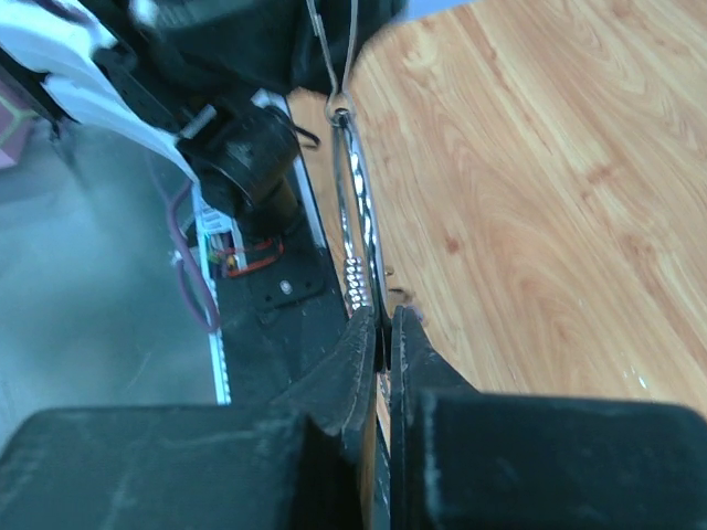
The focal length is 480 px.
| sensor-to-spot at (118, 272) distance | 0.517 metres |
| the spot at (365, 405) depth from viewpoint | 0.078 metres |
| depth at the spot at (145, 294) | 0.496 metres |
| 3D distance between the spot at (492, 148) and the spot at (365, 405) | 0.472 metres |
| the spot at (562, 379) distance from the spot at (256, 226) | 0.305 metres |
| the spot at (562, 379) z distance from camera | 0.379 metres |
